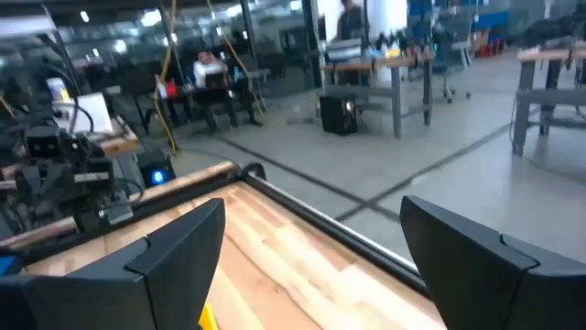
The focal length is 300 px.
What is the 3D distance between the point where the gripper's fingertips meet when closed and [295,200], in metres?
0.551

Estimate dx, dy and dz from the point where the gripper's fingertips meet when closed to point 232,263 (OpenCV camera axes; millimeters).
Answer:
(-113, 151, 410)

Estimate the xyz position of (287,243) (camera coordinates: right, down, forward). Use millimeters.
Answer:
(-7, 143, 550)

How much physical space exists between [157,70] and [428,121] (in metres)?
3.927

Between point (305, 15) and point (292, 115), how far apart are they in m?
1.706

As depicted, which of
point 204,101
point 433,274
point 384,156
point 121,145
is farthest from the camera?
point 204,101

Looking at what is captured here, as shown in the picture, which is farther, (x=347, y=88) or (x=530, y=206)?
(x=347, y=88)

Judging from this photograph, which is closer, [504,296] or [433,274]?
[504,296]

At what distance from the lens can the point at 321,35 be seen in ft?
13.237

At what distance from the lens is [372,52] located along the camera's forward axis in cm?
348.4

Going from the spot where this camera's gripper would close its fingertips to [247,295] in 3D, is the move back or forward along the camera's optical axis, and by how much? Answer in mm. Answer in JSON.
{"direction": "forward", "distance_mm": 337}

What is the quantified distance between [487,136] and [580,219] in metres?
1.505

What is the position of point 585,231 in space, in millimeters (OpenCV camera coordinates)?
(1617, 361, 1625)

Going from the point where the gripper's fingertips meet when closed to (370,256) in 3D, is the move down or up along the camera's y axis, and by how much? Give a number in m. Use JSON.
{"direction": "down", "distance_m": 0.125}

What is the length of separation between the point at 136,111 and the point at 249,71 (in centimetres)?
182.8

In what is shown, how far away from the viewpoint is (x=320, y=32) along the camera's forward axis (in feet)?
13.251

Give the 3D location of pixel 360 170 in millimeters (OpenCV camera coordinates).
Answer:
(647, 41, 2794)

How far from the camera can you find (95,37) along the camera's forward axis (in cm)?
417.7

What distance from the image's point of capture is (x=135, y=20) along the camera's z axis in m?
4.295

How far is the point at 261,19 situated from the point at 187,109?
1879mm

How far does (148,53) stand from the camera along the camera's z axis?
4435mm

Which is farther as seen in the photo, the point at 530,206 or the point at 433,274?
the point at 530,206

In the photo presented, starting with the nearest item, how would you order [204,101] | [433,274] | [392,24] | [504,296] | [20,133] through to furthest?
[504,296] < [433,274] < [20,133] < [392,24] < [204,101]

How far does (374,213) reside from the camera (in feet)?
6.965

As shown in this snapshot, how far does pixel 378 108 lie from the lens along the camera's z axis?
3.616 metres

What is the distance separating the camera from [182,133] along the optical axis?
483.5 cm

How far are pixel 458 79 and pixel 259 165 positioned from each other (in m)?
4.905
